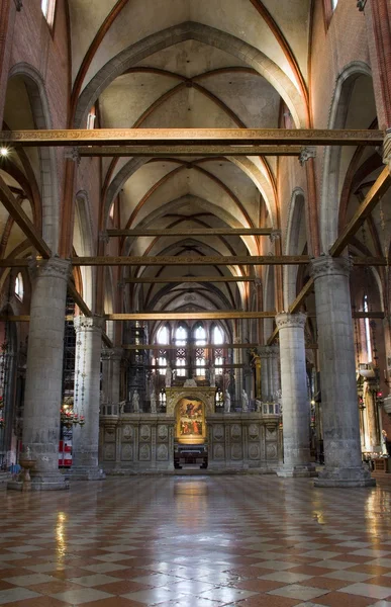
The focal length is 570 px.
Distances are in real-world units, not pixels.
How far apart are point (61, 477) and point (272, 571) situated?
41.5ft

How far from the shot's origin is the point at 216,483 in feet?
68.2

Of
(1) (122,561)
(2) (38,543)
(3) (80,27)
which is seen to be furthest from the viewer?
(3) (80,27)

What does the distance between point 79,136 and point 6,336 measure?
24826 millimetres

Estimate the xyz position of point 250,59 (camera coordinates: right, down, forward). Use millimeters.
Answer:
(2106, -9417, 22047)

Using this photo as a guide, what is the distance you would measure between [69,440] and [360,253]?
76.1 feet

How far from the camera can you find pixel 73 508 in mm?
10805

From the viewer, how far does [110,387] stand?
3306 cm

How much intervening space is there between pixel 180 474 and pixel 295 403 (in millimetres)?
8014

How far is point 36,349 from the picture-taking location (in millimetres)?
16891

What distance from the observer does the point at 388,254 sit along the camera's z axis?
27438 mm

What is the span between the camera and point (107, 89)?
2572cm

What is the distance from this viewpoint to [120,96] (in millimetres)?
26125

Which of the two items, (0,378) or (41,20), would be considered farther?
(0,378)

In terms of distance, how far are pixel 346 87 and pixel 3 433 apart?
26846 millimetres

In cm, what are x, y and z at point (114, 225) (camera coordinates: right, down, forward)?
(-457, -443, 3231)

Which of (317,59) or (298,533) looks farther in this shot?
(317,59)

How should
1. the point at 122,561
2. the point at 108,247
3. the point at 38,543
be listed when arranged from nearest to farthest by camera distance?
the point at 122,561 < the point at 38,543 < the point at 108,247

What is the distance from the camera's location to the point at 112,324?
3328 centimetres

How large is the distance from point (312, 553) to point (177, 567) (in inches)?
56.2

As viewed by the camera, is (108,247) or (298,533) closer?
(298,533)

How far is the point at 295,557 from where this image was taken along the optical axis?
537 cm

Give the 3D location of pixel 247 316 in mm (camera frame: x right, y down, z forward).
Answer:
(2272, 557, 25188)
